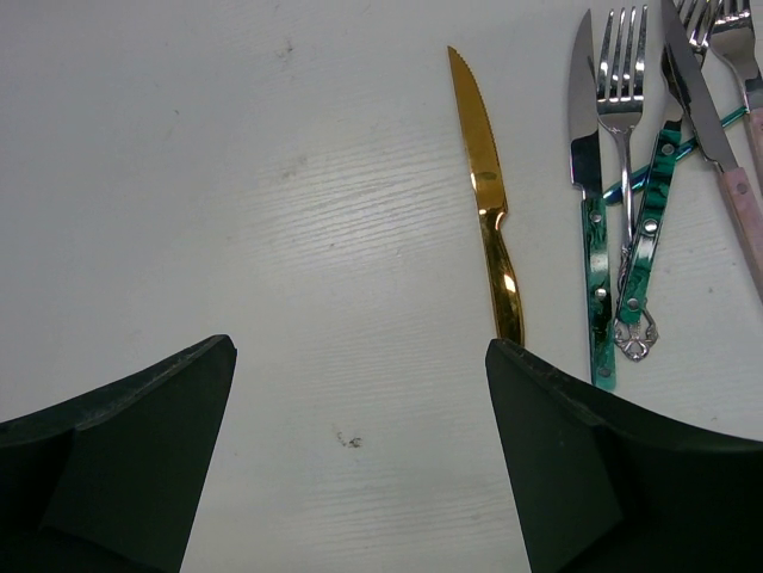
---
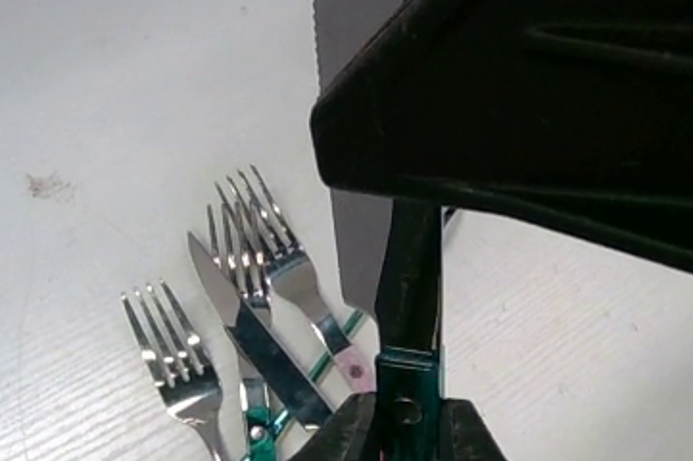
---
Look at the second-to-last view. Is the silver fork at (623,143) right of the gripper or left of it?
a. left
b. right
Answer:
b.
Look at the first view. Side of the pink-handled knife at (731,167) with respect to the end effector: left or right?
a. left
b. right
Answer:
b.
